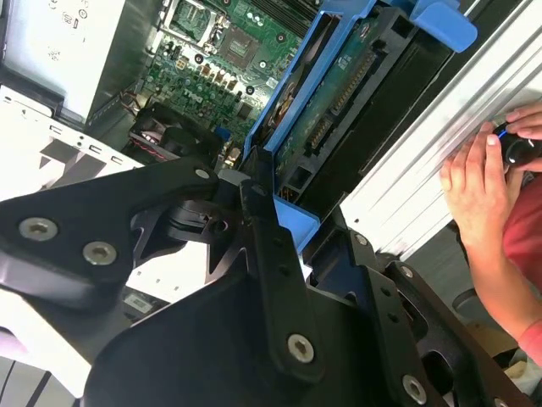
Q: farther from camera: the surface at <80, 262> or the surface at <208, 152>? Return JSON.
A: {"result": "surface at <208, 152>"}
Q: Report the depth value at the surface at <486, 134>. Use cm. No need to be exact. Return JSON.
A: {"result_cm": 46}
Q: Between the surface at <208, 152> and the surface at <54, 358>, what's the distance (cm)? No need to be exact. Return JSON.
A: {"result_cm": 35}
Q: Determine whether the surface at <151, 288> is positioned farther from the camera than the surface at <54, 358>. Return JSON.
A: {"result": true}
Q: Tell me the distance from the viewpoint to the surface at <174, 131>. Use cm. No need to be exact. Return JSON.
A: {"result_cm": 38}
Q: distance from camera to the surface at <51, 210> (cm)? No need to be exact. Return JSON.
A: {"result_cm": 7}
